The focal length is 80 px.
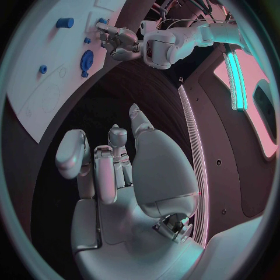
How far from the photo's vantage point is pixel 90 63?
18.9 centimetres

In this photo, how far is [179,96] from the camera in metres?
2.48

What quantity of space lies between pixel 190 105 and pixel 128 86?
1.92 meters

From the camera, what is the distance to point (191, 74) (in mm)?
2311

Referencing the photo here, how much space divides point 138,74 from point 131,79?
332mm

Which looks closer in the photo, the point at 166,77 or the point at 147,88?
the point at 147,88

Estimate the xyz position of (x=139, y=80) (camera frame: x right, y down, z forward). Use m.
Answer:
(0.024, -0.836, 1.236)

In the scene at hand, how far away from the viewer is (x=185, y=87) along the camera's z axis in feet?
7.98

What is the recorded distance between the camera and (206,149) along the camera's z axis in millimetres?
1130

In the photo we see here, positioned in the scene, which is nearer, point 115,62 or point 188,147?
point 115,62

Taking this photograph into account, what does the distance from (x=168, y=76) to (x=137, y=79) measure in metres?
2.15

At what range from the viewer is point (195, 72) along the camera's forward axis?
210.3 cm

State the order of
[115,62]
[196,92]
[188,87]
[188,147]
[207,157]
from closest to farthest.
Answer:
1. [115,62]
2. [207,157]
3. [188,147]
4. [196,92]
5. [188,87]

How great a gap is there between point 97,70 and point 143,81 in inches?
48.32

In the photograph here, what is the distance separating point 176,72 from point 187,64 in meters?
0.49

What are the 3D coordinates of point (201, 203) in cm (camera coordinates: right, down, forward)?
(95.4, 75.8, 80.1)

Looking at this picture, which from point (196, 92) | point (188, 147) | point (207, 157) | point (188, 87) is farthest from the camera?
point (188, 87)

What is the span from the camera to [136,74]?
130.0cm

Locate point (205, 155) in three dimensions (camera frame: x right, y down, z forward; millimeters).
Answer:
(1224, 214, 1117)

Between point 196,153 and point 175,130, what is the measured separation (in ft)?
1.93

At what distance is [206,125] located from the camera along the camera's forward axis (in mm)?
1273

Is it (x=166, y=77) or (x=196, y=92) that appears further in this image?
(x=166, y=77)

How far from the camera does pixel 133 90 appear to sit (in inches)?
41.07
